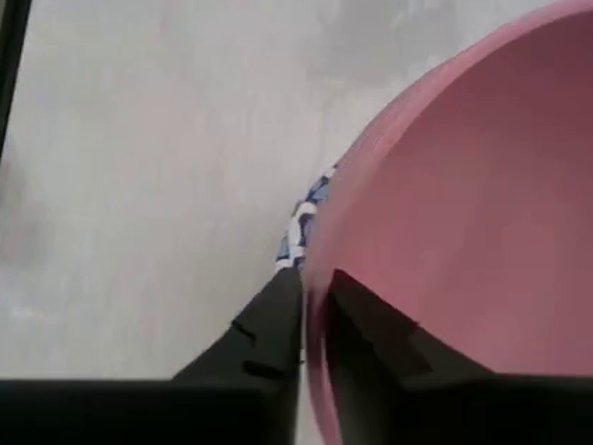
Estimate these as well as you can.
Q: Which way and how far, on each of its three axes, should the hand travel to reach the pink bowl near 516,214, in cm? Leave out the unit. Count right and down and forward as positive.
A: (+6, -1, +3)
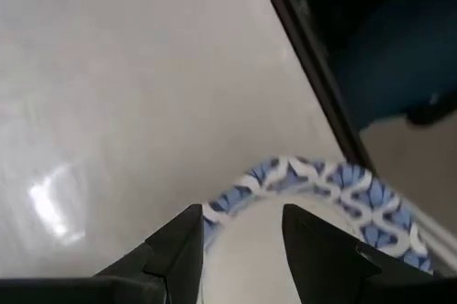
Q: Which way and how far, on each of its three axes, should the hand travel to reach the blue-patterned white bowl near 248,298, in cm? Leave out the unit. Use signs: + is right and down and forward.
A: (+1, +11, +7)
